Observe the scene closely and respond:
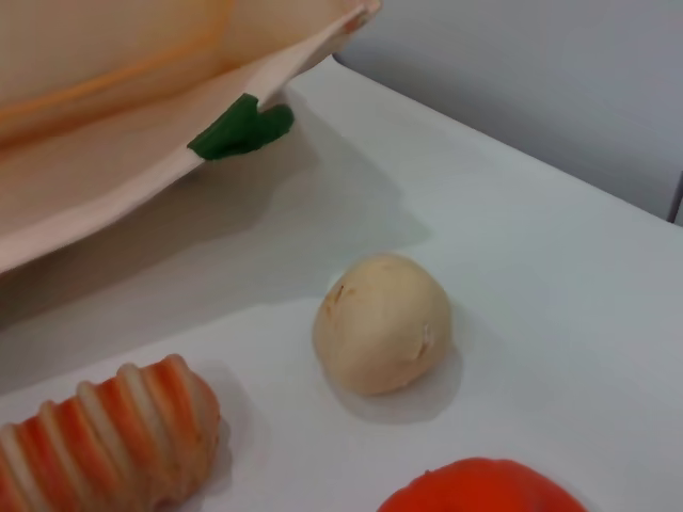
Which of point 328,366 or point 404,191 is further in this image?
point 404,191

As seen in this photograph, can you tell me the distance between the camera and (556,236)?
0.352m

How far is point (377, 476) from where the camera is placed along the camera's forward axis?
0.249 m

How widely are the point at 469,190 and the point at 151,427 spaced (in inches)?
9.25

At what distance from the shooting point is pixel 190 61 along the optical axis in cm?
42.2

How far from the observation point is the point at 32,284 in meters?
0.350

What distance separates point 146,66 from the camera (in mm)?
412

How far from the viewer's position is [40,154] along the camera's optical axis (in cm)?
40.6

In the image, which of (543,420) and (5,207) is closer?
(543,420)

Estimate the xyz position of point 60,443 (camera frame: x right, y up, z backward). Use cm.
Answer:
(-9.9, -6.4, -22.5)

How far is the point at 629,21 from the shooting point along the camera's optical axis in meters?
0.352

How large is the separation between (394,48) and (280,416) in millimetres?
346

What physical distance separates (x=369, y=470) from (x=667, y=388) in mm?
129

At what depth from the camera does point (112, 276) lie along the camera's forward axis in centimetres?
35.0

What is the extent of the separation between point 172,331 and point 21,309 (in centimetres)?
8.4

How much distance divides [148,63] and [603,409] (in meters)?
0.329

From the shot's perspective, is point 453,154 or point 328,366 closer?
point 328,366

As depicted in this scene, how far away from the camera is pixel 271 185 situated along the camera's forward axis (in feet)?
1.341

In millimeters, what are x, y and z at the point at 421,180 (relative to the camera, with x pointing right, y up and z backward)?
(45, 48, -401)

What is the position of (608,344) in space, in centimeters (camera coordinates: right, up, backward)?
(11.7, -3.9, -29.2)

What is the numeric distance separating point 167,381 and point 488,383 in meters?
0.133
